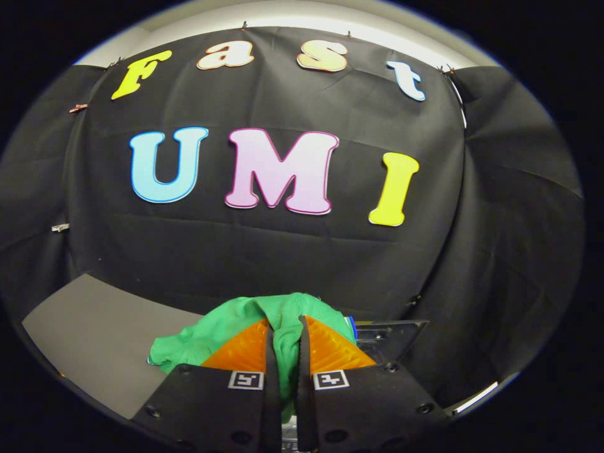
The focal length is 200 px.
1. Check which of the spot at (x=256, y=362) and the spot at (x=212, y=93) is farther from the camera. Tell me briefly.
the spot at (x=212, y=93)
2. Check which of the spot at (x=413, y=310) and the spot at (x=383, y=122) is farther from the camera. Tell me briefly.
the spot at (x=413, y=310)
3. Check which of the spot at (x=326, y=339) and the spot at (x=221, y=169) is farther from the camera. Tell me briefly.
the spot at (x=221, y=169)
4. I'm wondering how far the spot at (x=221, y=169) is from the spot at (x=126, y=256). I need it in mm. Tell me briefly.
652 millimeters
